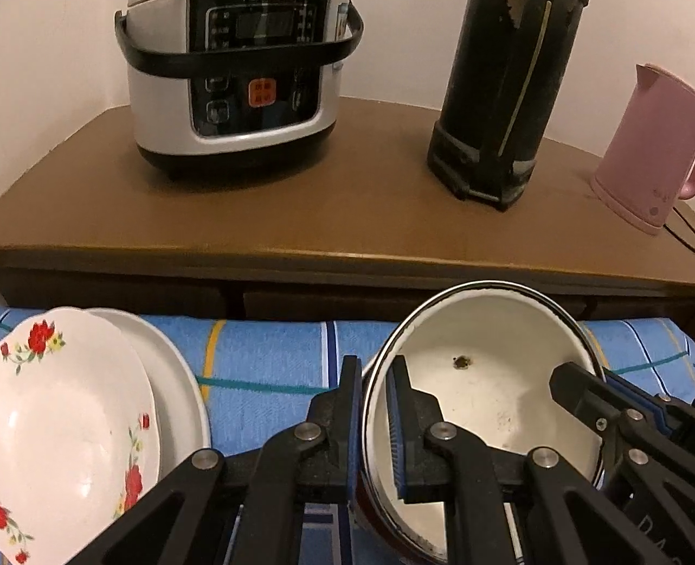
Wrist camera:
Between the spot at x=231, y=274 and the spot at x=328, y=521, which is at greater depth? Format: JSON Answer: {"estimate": "spot at x=231, y=274"}
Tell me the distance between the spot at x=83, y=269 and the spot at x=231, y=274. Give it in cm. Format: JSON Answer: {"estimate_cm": 13.7}
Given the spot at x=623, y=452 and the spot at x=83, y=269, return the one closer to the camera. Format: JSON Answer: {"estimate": "spot at x=623, y=452"}
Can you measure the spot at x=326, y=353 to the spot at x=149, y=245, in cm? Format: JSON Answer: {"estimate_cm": 14.6}
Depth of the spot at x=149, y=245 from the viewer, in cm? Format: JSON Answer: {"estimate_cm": 20.5}
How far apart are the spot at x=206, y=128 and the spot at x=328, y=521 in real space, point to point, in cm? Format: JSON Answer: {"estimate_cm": 26.5}
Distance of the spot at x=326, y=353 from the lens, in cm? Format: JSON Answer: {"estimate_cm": 21.4}
